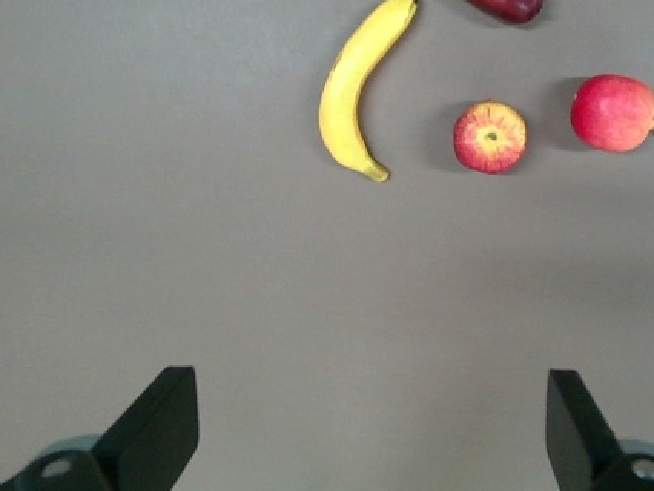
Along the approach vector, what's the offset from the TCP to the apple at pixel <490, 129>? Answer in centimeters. I'd say 40.7 cm.
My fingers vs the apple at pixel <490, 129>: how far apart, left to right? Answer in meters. Approximately 0.087 m right.
